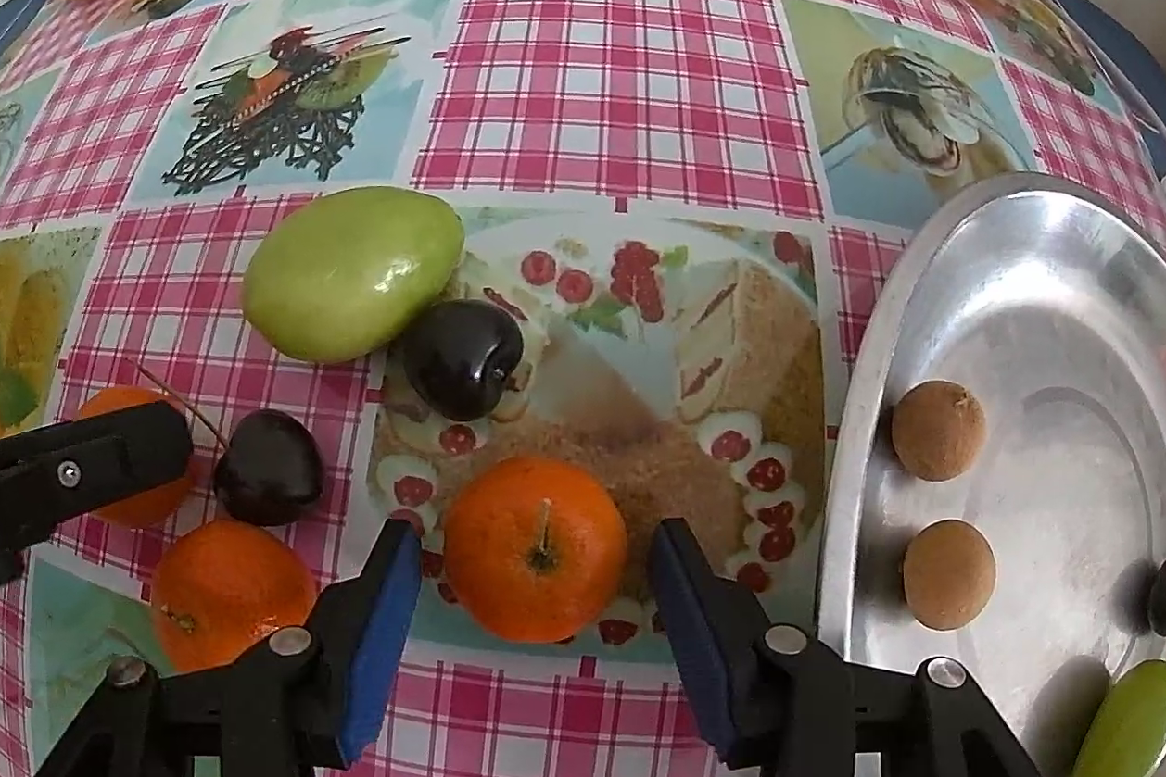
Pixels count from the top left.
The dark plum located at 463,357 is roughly 2.6 cm across.
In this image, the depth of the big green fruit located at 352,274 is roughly 11.8 cm.
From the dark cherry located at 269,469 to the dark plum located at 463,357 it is 5.2 cm.
